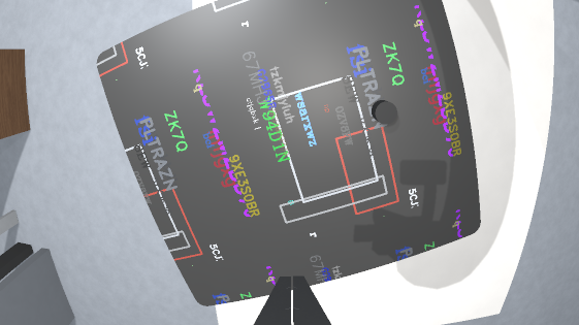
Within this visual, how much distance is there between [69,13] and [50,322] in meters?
1.75

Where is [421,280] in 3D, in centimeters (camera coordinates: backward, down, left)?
(-43.9, 17.8, -19.9)

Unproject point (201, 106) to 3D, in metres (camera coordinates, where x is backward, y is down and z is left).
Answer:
(-0.374, -0.066, 0.105)

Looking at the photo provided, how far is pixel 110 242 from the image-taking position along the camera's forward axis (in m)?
1.50

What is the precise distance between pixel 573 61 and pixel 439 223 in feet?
5.35

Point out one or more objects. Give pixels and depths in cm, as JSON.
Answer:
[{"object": "cap", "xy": [384, 111], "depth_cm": 35.2}]

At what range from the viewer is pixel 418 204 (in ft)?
1.32

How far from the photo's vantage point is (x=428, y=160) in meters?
0.39

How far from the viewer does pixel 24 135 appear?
1349mm

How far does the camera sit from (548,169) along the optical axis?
1.35 m

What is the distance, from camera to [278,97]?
370 mm

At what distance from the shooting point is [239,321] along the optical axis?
46.4 centimetres

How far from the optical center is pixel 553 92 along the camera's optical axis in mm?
1241

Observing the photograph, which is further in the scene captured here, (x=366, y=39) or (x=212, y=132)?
(x=212, y=132)

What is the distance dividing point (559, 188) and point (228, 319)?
1.87 m

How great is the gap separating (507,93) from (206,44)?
1.286ft

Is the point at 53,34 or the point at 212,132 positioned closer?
the point at 212,132

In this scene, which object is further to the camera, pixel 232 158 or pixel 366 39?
pixel 232 158
